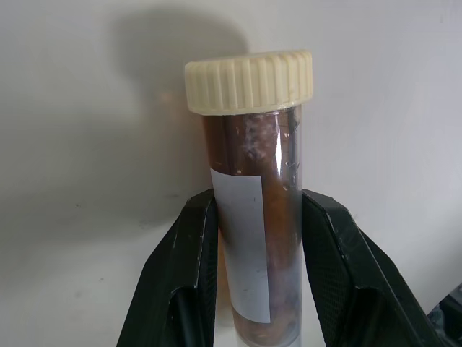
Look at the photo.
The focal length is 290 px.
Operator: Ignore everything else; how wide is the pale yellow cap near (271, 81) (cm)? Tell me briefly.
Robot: The pale yellow cap near (271, 81) is approximately 1.4 centimeters in width.
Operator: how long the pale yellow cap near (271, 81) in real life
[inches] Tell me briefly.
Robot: The object referred to as the pale yellow cap near (271, 81) is roughly 1.4 inches long.
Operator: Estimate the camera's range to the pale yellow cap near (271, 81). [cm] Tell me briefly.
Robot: The pale yellow cap near (271, 81) has a depth from the camera of 7.1 centimeters.
